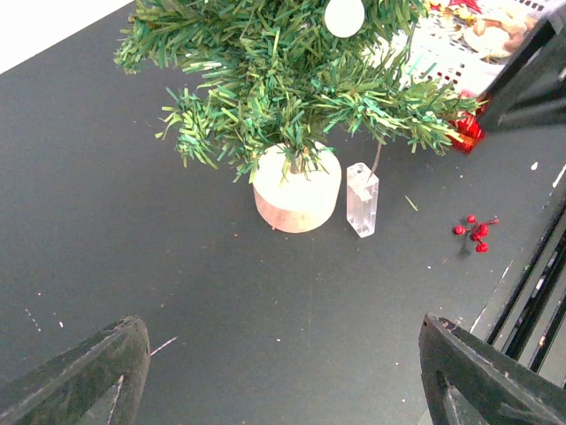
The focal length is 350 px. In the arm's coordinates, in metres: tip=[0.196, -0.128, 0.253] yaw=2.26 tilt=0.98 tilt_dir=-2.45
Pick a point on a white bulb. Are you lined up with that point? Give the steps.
White bulb: pixel (345, 15)
Spot straight below the gripper: (286, 392)
Gap right in the picture ≈ 0.021 m
Gap up in the picture ≈ 0.115 m
Picture right, in the arm's axes = (cos(yaw), sin(yaw)) = (cos(2.26), sin(2.26)) = (-0.636, 0.772)
Picture up, in the arm's axes = (-sin(yaw), cos(yaw)) = (-0.772, -0.636)
Move = gap right * picture right + gap up * picture up = 0.021 * (-0.636, 0.772) + 0.115 * (-0.772, -0.636) = (-0.102, -0.057) m
New position = tip + move = (0.196, -0.128) + (-0.102, -0.057) = (0.094, -0.185) m
Length of the move = sqrt((-0.102)^2 + (-0.057)^2) = 0.117 m
Lined up (within 0.02 m)? 0.117 >= 0.02, so no
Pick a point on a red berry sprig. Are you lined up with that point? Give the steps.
Red berry sprig: pixel (478, 230)
Spot straight below the gripper: (286, 392)
Gap right in the picture ≈ 0.207 m
Gap up in the picture ≈ 0.159 m
Picture right, in the arm's axes = (cos(yaw), sin(yaw)) = (cos(2.26), sin(2.26)) = (-0.636, 0.772)
Picture up, in the arm's axes = (-sin(yaw), cos(yaw)) = (-0.772, -0.636)
Move = gap right * picture right + gap up * picture up = 0.207 * (-0.636, 0.772) + 0.159 * (-0.772, -0.636) = (-0.254, 0.059) m
New position = tip + move = (0.196, -0.128) + (-0.254, 0.059) = (-0.058, -0.069) m
Length of the move = sqrt((-0.254)^2 + 0.059^2) = 0.261 m
Lined up (within 0.02 m)? 0.261 >= 0.02, so no
